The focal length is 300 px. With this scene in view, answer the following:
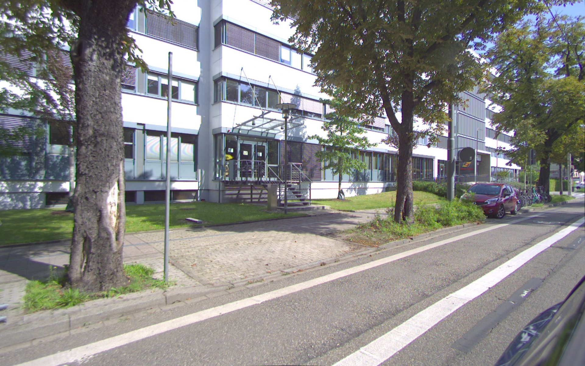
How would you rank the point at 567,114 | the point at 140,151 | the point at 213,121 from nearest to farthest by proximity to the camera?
the point at 140,151, the point at 213,121, the point at 567,114

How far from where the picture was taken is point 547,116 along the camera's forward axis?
22543 millimetres

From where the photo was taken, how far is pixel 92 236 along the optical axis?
7554mm

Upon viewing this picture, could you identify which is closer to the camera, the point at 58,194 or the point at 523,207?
the point at 523,207

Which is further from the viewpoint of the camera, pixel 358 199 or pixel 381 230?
pixel 358 199

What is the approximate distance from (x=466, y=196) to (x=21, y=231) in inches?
584

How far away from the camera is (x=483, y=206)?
511 inches

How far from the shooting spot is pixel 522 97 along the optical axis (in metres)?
24.6

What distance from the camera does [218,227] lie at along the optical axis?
9070 mm

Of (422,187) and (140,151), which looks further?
(422,187)

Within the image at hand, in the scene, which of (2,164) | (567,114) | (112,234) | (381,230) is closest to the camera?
(112,234)

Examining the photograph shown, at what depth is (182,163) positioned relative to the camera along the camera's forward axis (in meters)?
17.3

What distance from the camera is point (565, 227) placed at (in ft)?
32.7

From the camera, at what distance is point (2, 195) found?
1243 centimetres

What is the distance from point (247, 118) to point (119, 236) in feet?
37.7

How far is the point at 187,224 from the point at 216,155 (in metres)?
8.96

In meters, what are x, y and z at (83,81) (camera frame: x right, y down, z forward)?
(-2.65, -1.22, 3.91)

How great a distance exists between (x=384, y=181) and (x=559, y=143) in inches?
523

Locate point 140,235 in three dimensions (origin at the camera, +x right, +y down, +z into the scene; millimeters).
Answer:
(-3856, 1390, 7871)

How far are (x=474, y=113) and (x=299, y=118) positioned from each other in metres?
36.5

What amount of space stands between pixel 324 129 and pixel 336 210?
30.1 ft

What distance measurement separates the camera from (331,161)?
1919 centimetres

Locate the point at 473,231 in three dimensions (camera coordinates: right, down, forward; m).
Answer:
(5.50, 1.49, 8.98)
